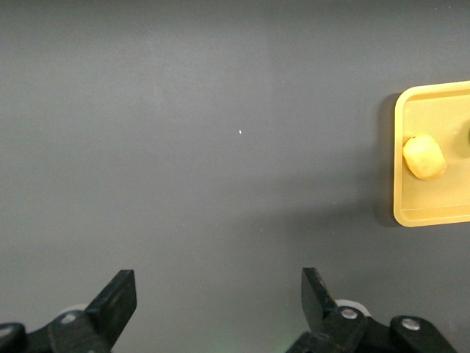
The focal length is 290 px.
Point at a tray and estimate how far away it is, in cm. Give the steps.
Location: (436, 109)
Opposite edges: (431, 85), (431, 224)
Span in the image = 224 − 85 = 139 px
Physical span ≈ 25.9 cm
Depth = focal length × physical span ÷ span in the image = 290 × 25.9 ÷ 139 = 54.0 cm
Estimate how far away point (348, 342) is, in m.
0.088
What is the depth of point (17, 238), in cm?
59.7
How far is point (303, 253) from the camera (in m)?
0.597
